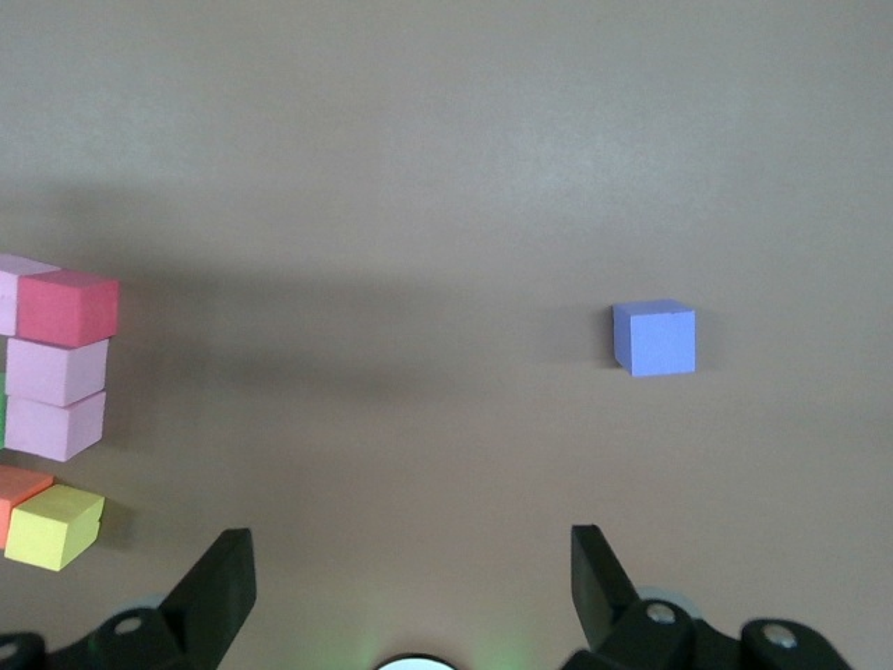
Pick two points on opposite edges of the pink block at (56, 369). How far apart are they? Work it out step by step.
Actual size ≈ 6.0 cm
Opposite edges: (56, 405), (57, 346)
Apparent size = √((57 − 56)² + (405 − 346)²) = 59 px
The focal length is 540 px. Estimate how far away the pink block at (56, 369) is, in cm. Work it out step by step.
Distance = focal length × actual size ÷ apparent size = 540 × 6.0 ÷ 59 = 54.9 cm
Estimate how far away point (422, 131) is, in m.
0.522
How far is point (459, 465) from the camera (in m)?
0.596
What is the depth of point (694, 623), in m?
0.102
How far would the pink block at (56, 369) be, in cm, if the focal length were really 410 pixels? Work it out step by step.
Distance = focal length × actual size ÷ apparent size = 410 × 6.0 ÷ 59 = 41.7 cm
